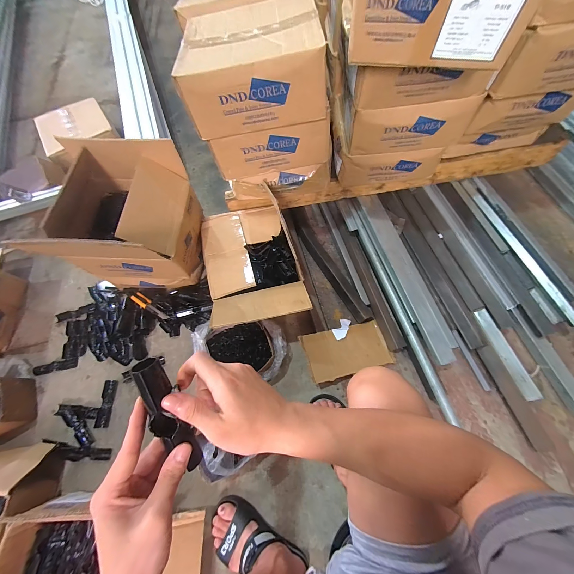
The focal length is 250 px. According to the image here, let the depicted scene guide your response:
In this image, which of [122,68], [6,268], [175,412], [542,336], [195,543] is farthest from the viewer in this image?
[122,68]

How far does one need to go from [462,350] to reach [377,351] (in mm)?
264

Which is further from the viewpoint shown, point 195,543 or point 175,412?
point 195,543

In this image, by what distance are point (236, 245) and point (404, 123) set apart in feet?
1.874

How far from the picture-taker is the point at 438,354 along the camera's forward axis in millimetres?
695

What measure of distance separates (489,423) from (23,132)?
2290mm

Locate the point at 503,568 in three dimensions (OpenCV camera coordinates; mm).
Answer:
(167, 217, 192)

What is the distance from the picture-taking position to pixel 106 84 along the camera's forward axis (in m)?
1.345

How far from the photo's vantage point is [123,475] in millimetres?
238

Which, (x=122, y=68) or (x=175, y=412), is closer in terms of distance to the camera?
(x=175, y=412)

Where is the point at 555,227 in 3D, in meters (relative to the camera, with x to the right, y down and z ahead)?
(0.990, -0.219, 0.919)

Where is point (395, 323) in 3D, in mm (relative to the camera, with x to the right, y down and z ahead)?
(342, 115, 783)

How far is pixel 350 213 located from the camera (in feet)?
3.055

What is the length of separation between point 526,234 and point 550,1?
0.591m

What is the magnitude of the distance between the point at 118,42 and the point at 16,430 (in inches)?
69.36

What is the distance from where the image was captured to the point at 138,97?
3.517 ft

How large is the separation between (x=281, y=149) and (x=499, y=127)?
641 mm

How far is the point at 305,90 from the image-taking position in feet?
1.738

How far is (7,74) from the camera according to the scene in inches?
56.77

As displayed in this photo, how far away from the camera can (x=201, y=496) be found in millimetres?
653

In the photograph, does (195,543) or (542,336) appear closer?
(195,543)

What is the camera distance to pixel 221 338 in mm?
752

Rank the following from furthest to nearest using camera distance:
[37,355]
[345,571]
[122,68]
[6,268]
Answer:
[122,68]
[6,268]
[37,355]
[345,571]
